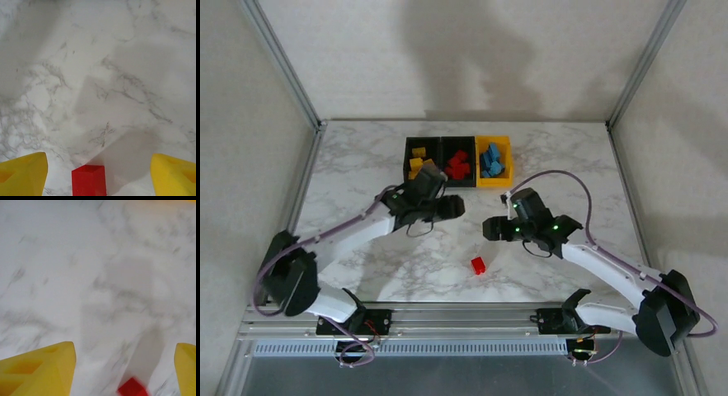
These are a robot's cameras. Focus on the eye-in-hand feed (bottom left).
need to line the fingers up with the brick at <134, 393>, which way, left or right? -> right
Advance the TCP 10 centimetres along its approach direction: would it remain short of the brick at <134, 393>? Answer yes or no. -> no
